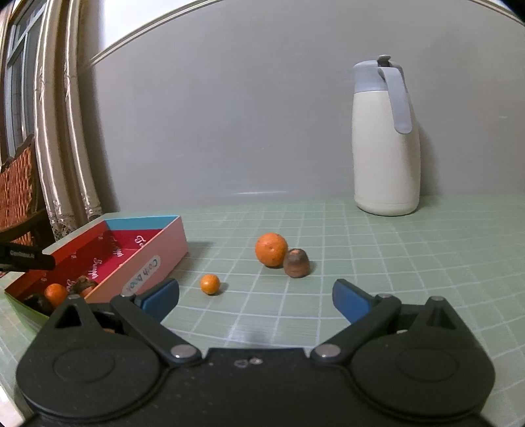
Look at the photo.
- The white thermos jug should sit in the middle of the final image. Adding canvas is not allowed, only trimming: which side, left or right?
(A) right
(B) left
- (B) left
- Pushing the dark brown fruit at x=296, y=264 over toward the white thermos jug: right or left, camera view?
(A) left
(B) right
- (B) right
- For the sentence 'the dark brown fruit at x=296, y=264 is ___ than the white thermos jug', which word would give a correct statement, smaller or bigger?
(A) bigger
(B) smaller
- (B) smaller
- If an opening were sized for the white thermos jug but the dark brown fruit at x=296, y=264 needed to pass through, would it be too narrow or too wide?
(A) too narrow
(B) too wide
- (B) too wide
